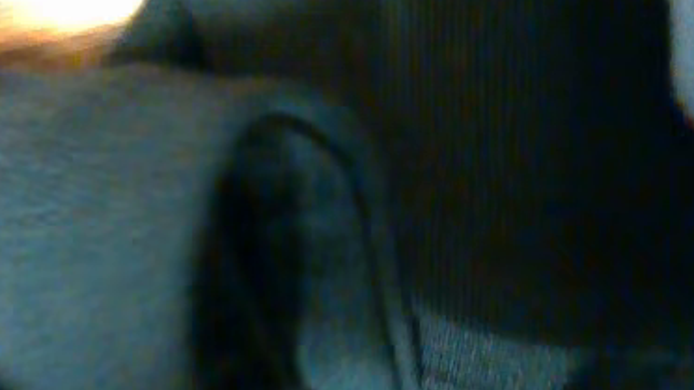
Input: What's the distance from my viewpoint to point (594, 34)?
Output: About 8.0 centimetres
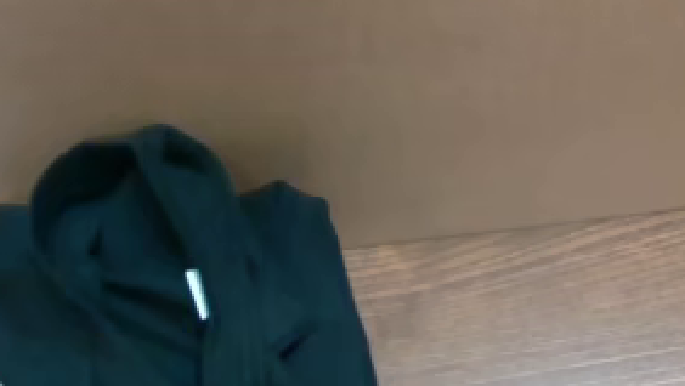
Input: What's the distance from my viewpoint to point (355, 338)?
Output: About 47.8 centimetres
